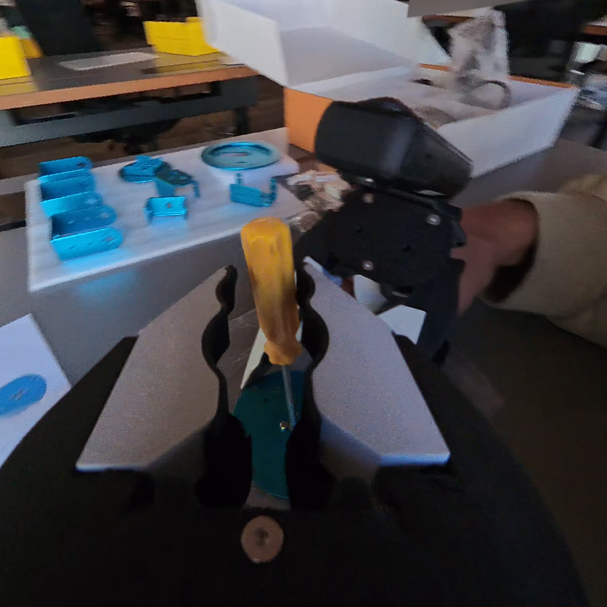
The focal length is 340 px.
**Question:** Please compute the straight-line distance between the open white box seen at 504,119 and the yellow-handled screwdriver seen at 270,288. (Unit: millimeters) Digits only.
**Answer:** 497

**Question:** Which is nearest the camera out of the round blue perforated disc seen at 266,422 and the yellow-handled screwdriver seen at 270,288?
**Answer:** yellow-handled screwdriver

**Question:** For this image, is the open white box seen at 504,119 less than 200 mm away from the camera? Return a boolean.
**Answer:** False

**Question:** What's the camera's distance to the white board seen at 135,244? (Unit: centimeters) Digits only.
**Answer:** 35.8

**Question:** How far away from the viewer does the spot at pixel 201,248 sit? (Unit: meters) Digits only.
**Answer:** 0.363

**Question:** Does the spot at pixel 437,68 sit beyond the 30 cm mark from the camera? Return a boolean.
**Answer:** True

